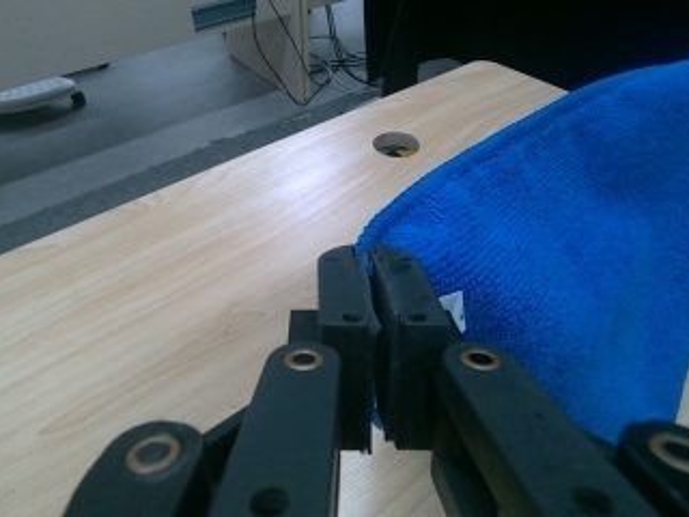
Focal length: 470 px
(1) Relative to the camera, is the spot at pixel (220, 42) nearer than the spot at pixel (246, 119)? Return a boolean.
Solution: false
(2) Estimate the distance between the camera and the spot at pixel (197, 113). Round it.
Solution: approximately 1.7 m
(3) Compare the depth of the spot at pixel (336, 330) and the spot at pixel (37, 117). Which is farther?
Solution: the spot at pixel (37, 117)
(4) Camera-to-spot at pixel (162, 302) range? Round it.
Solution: approximately 0.3 m
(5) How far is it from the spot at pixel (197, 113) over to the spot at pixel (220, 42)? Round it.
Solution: approximately 0.7 m
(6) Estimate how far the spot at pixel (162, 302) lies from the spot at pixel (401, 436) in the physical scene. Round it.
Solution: approximately 0.3 m
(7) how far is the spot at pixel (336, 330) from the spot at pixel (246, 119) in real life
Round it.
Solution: approximately 1.7 m
